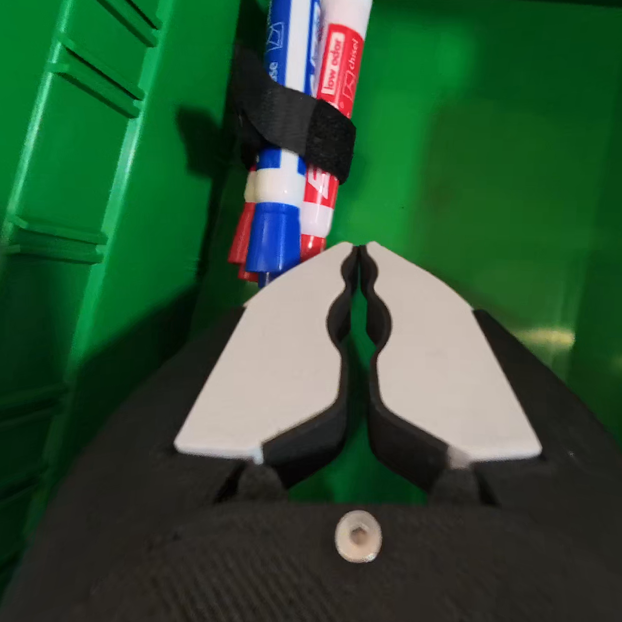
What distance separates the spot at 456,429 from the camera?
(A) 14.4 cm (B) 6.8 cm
(B)
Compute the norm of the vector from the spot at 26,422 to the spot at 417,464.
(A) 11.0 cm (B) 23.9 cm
(A)
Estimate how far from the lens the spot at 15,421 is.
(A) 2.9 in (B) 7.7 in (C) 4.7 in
(C)
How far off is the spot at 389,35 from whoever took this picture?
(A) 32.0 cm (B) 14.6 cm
(B)
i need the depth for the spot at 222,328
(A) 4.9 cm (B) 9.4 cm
(B)
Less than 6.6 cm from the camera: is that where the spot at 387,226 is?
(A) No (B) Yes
(A)
